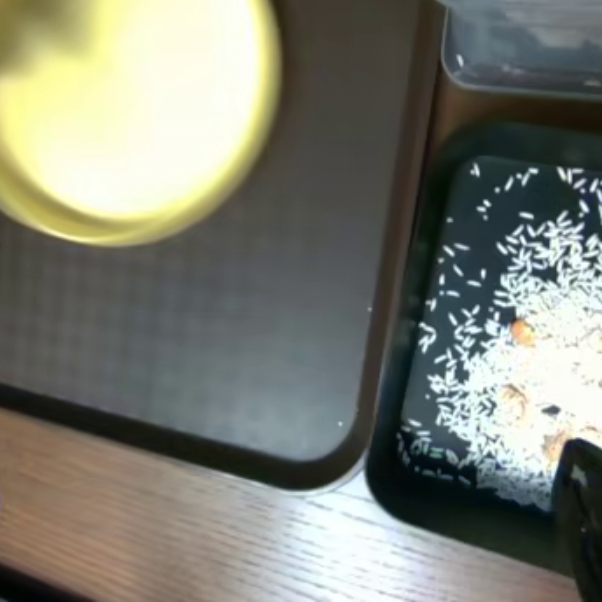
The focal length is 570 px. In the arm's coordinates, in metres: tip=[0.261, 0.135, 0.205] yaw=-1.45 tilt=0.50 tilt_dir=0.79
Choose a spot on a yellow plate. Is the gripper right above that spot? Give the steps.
Yellow plate: at (105, 123)
Where the gripper would land: (391, 338)
Gap right in the image ~ -0.167 m
Gap up in the image ~ 0.118 m
Image right, in the arm's axes = (cos(yaw), sin(yaw)) = (cos(-1.45), sin(-1.45)) = (0.121, -0.993)
Image up, in the arm's axes = (-sin(yaw), cos(yaw)) = (0.993, 0.121)
Move = gap right * image right + gap up * image up = -0.167 * (0.121, -0.993) + 0.118 * (0.993, 0.121) = (0.097, 0.180) m
Target = tip + move = (0.261, 0.135) + (0.097, 0.180) = (0.358, 0.315) m
Length of the move = sqrt(0.097**2 + 0.180**2) = 0.204 m
Lined up (within 0.02 m)? 0.204 >= 0.02, so no
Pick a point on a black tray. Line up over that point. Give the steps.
Black tray: at (461, 513)
Where the gripper would land: (391, 338)
Gap right in the image ~ 0.036 m
Gap up in the image ~ -0.086 m
Image right, in the arm's axes = (cos(yaw), sin(yaw)) = (cos(-1.45), sin(-1.45)) = (0.121, -0.993)
Image up, in the arm's axes = (-sin(yaw), cos(yaw)) = (0.993, 0.121)
Move = gap right * image right + gap up * image up = 0.036 * (0.121, -0.993) + (-0.086) * (0.993, 0.121) = (-0.081, -0.046) m
Target = tip + move = (0.261, 0.135) + (-0.081, -0.046) = (0.180, 0.089) m
Length of the move = sqrt((-0.081)**2 + (-0.046)**2) = 0.093 m
Lined up before the move (within 0.02 m)? 0.093 >= 0.02, so no
